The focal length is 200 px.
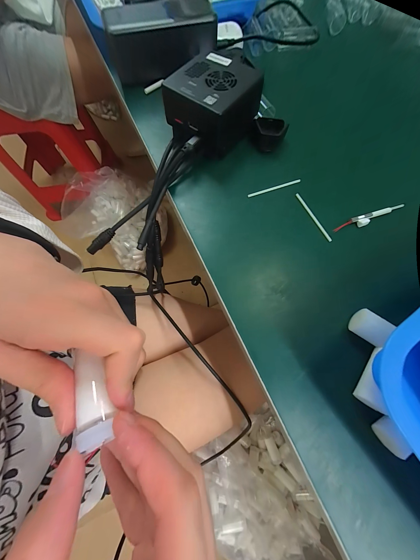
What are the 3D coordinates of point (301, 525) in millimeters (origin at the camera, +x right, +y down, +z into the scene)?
(174, 468, 381)

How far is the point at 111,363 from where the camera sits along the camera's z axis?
9.5 centimetres

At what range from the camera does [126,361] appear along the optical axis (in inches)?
3.76

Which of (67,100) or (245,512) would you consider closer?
(245,512)

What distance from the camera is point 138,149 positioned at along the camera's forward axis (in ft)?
4.19

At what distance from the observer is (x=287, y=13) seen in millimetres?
320

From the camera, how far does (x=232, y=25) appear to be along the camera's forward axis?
271mm

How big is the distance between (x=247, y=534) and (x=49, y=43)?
1221 millimetres

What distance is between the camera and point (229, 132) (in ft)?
0.67

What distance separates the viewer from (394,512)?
133 millimetres

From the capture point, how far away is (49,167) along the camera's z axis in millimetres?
1037

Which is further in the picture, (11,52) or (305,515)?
(11,52)

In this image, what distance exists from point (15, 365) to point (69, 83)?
816mm

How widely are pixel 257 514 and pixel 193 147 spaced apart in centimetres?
63.9

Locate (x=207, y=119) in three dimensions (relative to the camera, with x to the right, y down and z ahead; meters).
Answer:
(-0.002, -0.153, 0.191)

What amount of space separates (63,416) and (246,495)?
0.51 meters

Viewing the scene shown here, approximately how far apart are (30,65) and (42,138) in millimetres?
502

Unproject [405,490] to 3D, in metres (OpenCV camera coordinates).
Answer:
(0.133, 0.143, 0.136)

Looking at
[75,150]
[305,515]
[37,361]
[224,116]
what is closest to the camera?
[37,361]

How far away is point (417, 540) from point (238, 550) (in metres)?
0.46

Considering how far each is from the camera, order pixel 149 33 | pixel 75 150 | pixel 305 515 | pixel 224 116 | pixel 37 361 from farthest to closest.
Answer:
1. pixel 75 150
2. pixel 305 515
3. pixel 149 33
4. pixel 224 116
5. pixel 37 361

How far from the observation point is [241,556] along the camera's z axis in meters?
0.39

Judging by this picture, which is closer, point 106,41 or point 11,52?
point 106,41
